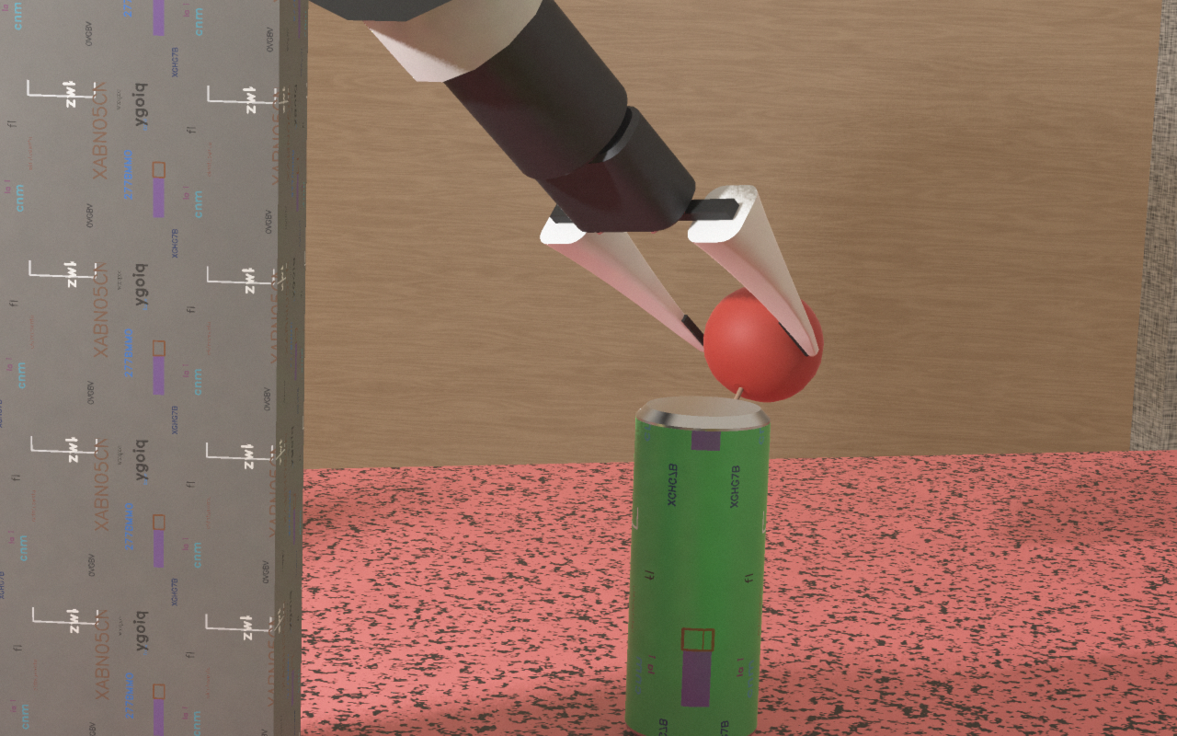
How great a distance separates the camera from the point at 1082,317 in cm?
322.2

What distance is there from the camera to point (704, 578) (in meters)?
0.84

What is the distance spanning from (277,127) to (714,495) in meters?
0.26

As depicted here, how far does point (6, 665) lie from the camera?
691 millimetres

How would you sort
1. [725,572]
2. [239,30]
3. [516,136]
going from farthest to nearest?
[516,136] > [725,572] > [239,30]

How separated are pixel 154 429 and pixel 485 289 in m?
2.66

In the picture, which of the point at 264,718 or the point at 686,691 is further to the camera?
the point at 686,691

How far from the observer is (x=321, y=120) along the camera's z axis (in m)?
3.33

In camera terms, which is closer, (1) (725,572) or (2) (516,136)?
(1) (725,572)

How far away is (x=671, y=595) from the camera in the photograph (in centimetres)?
84.3

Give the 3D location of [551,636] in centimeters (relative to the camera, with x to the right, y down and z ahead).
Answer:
(-1.7, 12.4, 100.8)

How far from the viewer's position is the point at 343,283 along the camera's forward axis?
11.036 feet

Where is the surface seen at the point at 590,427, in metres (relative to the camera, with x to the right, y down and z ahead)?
(0.004, 0.091, 3.347)

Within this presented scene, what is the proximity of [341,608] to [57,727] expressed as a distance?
0.35m

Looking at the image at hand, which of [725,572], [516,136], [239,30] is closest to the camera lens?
[239,30]

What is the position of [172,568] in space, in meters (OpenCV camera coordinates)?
(-0.131, 0.063, 0.684)

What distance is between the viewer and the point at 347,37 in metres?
3.30

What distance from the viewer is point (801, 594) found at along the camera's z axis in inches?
43.09

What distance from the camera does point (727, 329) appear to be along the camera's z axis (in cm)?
106.3

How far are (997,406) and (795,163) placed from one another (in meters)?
0.47

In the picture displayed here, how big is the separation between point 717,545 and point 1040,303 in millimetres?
2474

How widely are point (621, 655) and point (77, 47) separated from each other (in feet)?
1.41
